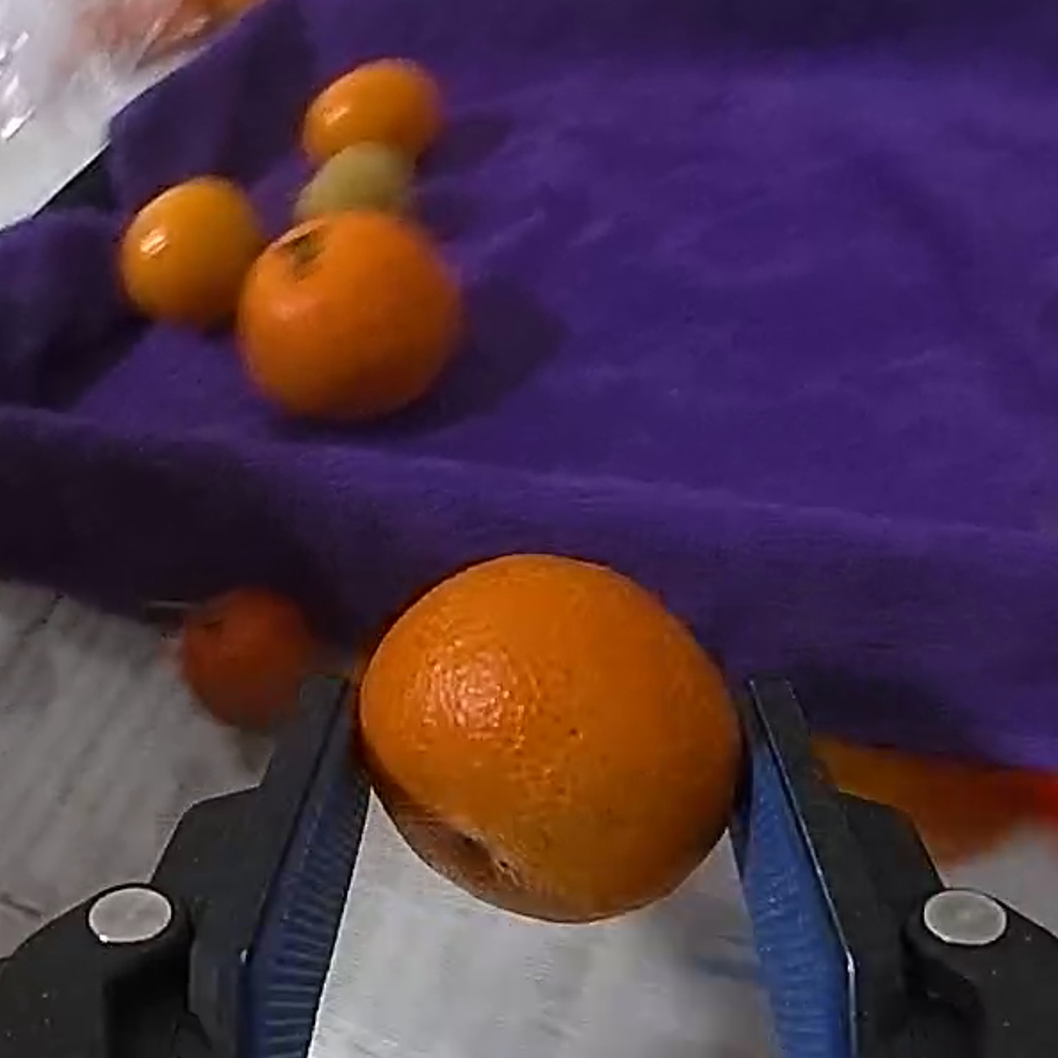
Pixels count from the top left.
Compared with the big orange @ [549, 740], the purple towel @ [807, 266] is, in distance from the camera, farther.
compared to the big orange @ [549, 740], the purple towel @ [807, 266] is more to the right in this shot.
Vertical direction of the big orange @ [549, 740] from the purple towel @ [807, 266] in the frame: down
